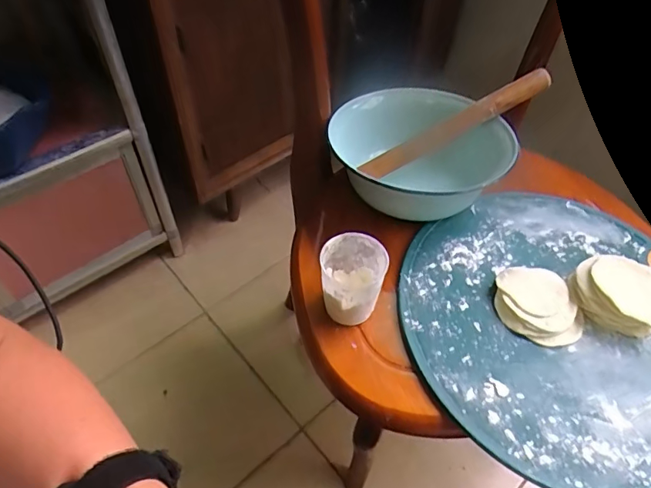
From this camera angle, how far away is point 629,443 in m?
0.40

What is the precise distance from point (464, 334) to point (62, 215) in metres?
0.67

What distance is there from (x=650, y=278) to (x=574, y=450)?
0.20m

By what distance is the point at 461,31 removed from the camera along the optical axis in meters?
1.25

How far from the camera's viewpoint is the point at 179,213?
1055mm

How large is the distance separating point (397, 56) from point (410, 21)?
0.09 m

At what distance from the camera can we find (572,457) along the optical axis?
1.298ft

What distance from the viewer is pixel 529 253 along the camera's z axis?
538 millimetres

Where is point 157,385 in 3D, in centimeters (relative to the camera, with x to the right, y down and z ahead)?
(-30.0, 25.3, 84.9)

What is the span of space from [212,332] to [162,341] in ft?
0.31

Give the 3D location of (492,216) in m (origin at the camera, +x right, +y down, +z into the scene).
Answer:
(0.201, -0.033, 0.571)

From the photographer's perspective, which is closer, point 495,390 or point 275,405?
point 495,390

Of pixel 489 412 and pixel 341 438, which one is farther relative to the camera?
pixel 341 438

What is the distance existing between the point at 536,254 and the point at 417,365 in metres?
0.20

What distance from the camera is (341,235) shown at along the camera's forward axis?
0.46 metres

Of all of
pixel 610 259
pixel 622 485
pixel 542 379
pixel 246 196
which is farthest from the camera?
pixel 246 196

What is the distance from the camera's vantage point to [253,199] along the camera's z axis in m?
1.12

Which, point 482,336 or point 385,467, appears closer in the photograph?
point 482,336

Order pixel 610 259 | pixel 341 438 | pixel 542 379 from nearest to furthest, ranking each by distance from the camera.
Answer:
pixel 542 379 < pixel 610 259 < pixel 341 438

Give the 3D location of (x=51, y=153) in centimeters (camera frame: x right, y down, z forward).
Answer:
(-41.2, -13.6, 71.4)

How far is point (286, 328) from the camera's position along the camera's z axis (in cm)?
95.5

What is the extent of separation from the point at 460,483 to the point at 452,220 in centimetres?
48.1

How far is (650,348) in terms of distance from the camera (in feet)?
1.51
